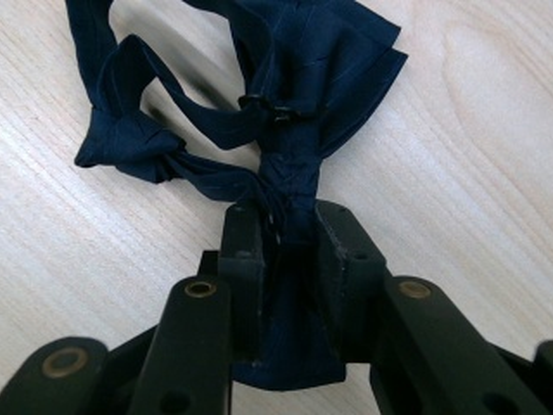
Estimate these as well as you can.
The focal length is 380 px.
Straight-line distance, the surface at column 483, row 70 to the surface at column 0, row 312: 6.7 in.
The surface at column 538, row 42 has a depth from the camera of 5.0 in.
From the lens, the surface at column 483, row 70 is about 4.9 in away.
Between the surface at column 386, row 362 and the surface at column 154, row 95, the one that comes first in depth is the surface at column 386, row 362.
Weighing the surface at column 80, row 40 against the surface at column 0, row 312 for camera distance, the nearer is the surface at column 80, row 40.
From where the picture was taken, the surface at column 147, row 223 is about 4.5 in away.
